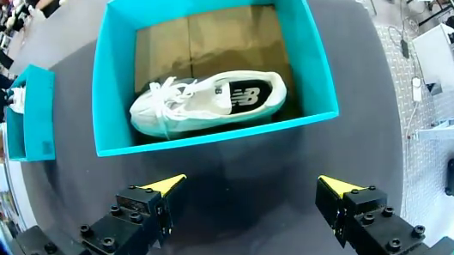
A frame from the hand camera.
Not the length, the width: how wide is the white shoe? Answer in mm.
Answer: 76 mm
